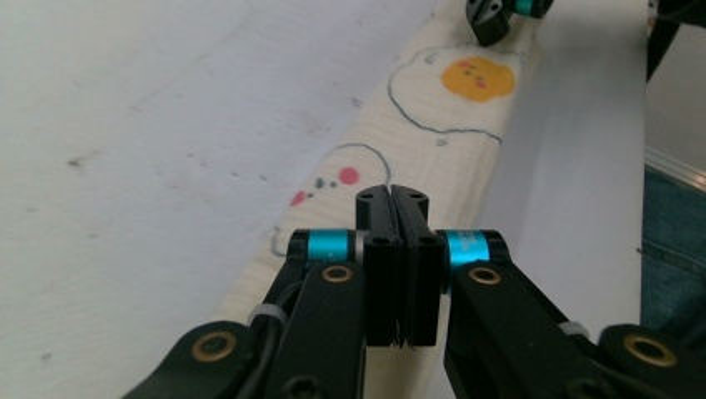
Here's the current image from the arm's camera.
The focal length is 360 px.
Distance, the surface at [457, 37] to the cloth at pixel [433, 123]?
approx 6.7 centimetres
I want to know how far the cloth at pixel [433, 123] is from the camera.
16.8 centimetres, roughly.
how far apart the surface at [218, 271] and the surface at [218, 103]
About 10.0 centimetres apart.
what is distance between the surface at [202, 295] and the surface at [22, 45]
It's about 19.8 centimetres.
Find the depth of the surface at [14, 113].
The surface at [14, 113] sits about 18.3 centimetres away.
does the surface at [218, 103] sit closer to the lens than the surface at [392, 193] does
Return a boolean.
False
